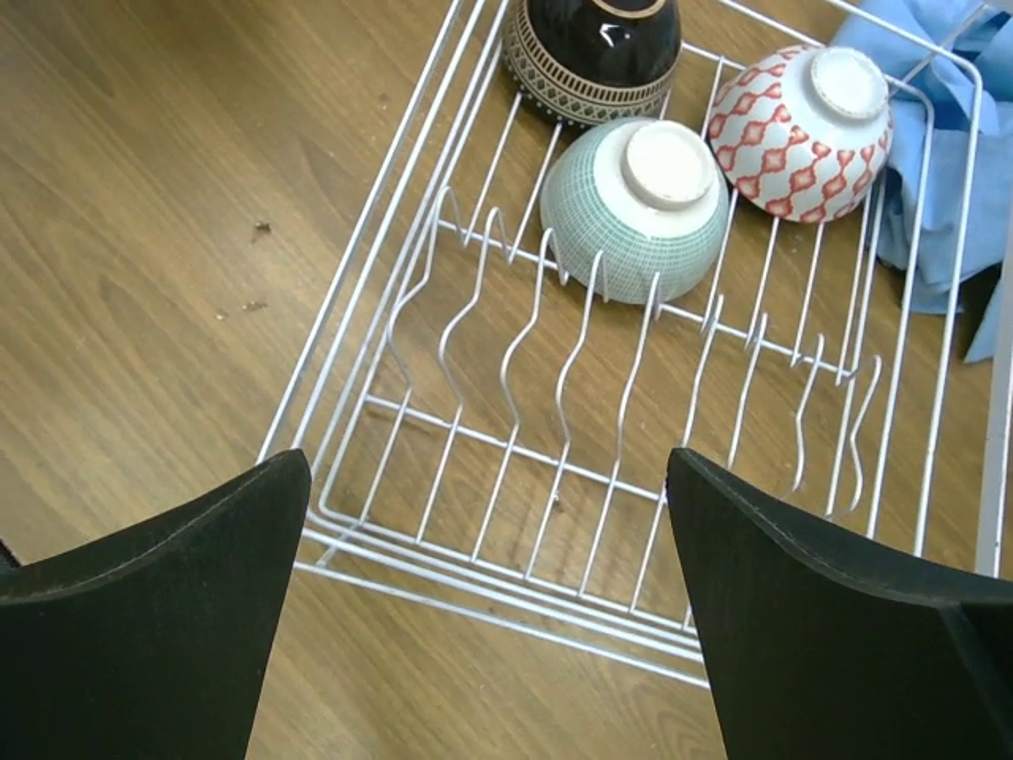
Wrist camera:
Tell me if the bowl at column 800, row 127 would slide into a 5 centimeters opening without touching the sides. Yes or no?
Answer: No.
Let me know the depth of the bowl at column 800, row 127. In centimeters, please.
Answer: 35.8
